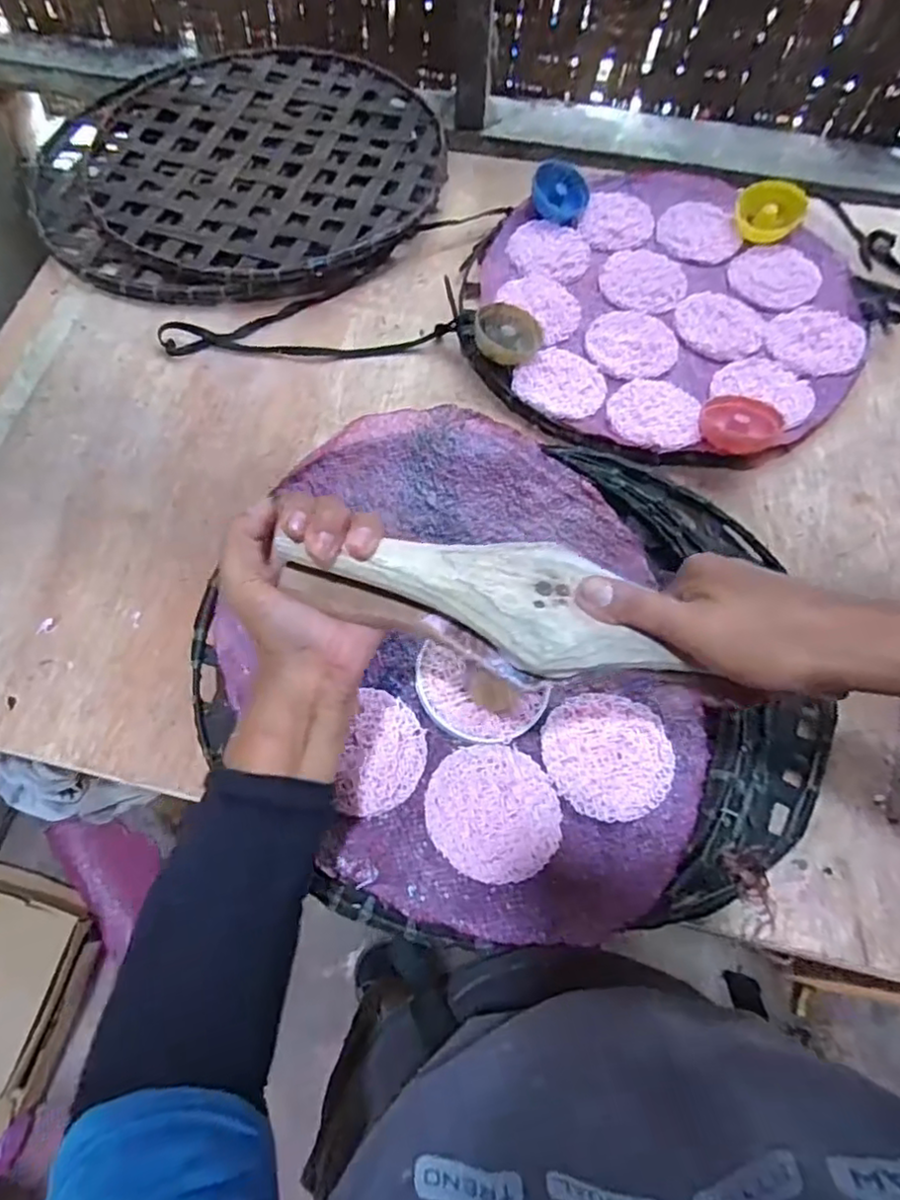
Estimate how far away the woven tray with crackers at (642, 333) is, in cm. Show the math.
Edge pixels: (464, 348), (869, 346)
True span ≈ 38.2 cm
Apparent span = √((869 − 464)² + (348 − 346)²) = 405 px
Focal length ≈ 650 px
Distance from the camera = focal length × true span / apparent span = 650 × 38.2 / 405 = 61.3 cm
